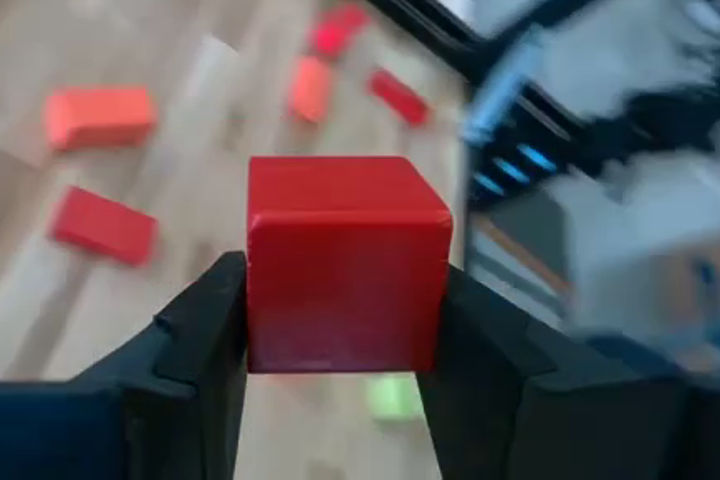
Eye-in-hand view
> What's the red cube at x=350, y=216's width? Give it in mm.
31 mm
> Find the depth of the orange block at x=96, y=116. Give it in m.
0.339 m
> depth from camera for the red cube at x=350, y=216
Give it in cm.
8.1 cm
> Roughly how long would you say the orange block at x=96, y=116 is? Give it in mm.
70 mm
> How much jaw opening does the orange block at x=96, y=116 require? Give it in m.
0.036 m
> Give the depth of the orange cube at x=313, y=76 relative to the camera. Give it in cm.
50.8 cm
